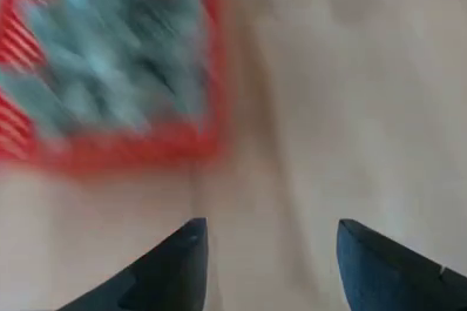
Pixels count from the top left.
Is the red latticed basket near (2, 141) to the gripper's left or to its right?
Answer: Confirmed: left.
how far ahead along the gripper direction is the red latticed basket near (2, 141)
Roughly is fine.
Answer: Around 7 cm forward.
